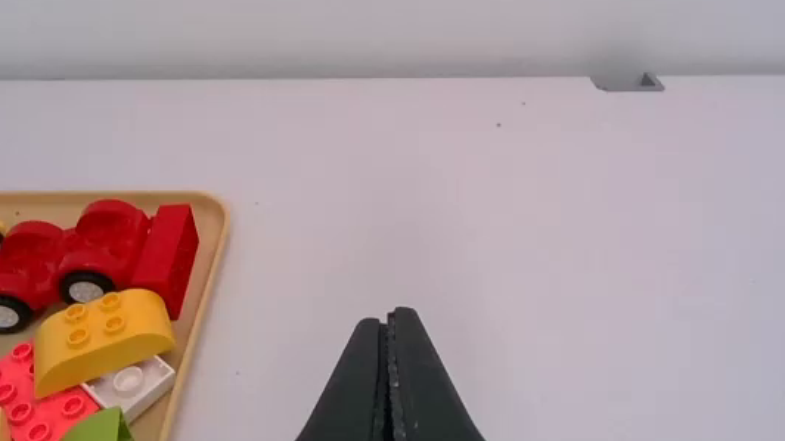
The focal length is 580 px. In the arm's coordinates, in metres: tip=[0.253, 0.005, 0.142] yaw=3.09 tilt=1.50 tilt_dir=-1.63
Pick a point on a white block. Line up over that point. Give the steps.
White block: at (133, 388)
Spot straight below the gripper: below the picture
Error right in the picture ≈ -0.119 m
Error up in the picture ≈ 0.110 m
Picture right, in the arm's axes = (cos(yaw), sin(yaw)) = (cos(3.09), sin(3.09)) = (-0.999, 0.052)
Picture up, in the arm's axes = (-sin(yaw), cos(yaw)) = (-0.052, -0.999)
Move = error right * picture right + error up * picture up = -0.119 * (-0.999, 0.052) + 0.110 * (-0.052, -0.999) = (0.113, -0.116) m
Target = tip + move = (0.253, 0.005) + (0.113, -0.116) = (0.366, -0.111) m
Distance to move = sqrt(0.113^2 + (-0.116)^2) = 0.162 m
Lined up before the move (within 0.02 m)? 0.162 >= 0.02, so no
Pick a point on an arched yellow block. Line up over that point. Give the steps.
Arched yellow block: at (114, 331)
Spot straight below the gripper: below the picture
Error right in the picture ≈ -0.128 m
Error up in the picture ≈ 0.124 m
Picture right, in the arm's axes = (cos(yaw), sin(yaw)) = (cos(3.09), sin(3.09)) = (-0.999, 0.052)
Picture up, in the arm's axes = (-sin(yaw), cos(yaw)) = (-0.052, -0.999)
Move = error right * picture right + error up * picture up = -0.128 * (-0.999, 0.052) + 0.124 * (-0.052, -0.999) = (0.121, -0.131) m
Target = tip + move = (0.253, 0.005) + (0.121, -0.131) = (0.374, -0.126) m
Distance to move = sqrt(0.121^2 + (-0.131)^2) = 0.178 m
Lined up before the move (within 0.02 m)? 0.178 >= 0.02, so no
